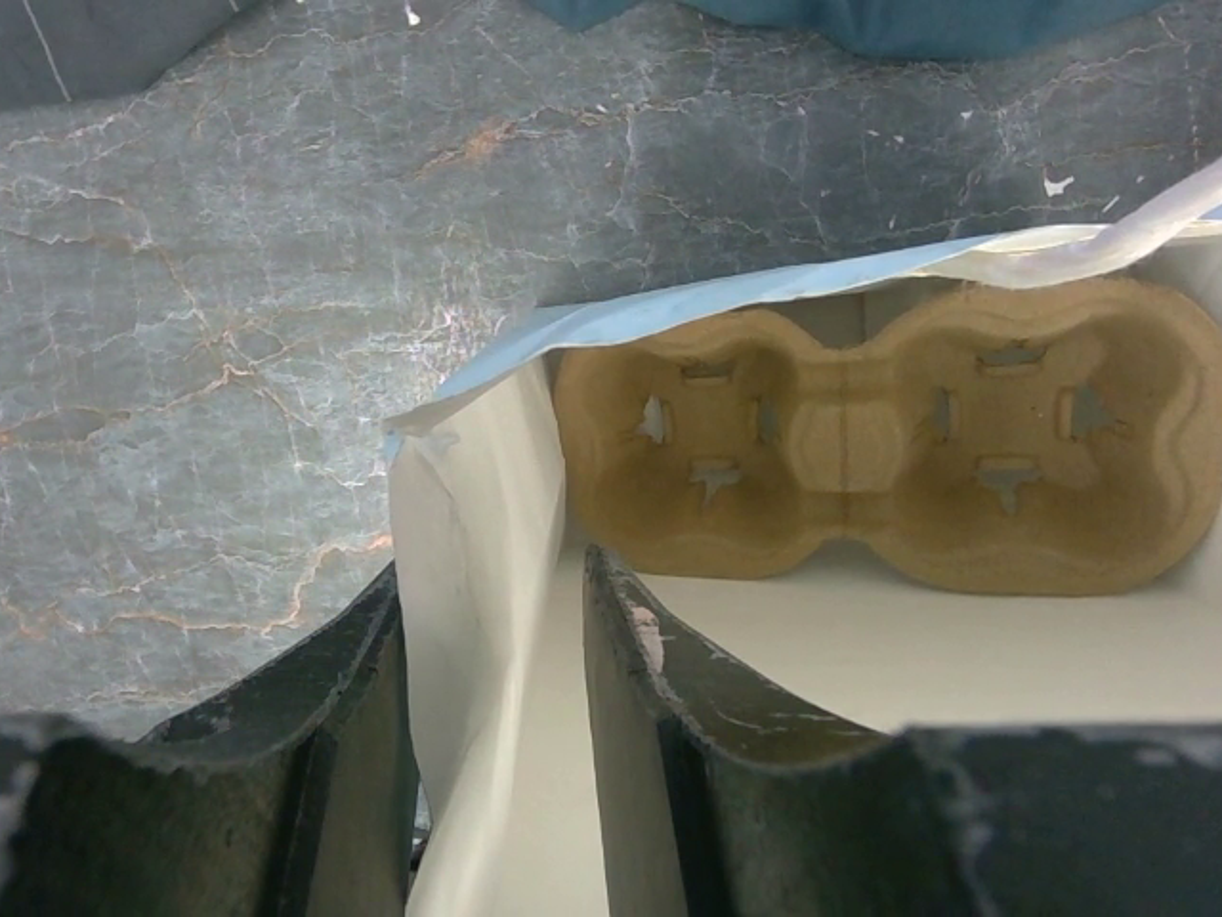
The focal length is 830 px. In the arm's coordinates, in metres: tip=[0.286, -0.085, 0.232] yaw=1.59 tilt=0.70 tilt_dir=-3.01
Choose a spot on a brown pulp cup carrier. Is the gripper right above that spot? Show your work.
Brown pulp cup carrier: at (999, 444)
Spot straight below the gripper: (556, 409)
Error right in the image: about 0.158 m
Error up in the image: about -0.003 m
Image right, in the arm's axes = (cos(yaw), sin(yaw)) = (cos(1.59), sin(1.59)) = (-0.019, 1.000)
Image up, in the arm's axes = (-sin(yaw), cos(yaw)) = (-1.000, -0.019)
Move = error right * image right + error up * image up = 0.158 * (-0.019, 1.000) + (-0.003) * (-1.000, -0.019) = (0.000, 0.158) m
Target = tip + move = (0.286, -0.085) + (0.000, 0.158) = (0.286, 0.073) m
Distance to move = sqrt(0.000^2 + 0.158^2) = 0.158 m
Lined up (within 0.02 m)? 0.158 >= 0.02, so no
